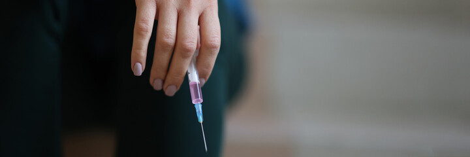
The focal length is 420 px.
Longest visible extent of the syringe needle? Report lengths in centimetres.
3

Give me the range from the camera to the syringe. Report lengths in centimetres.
37

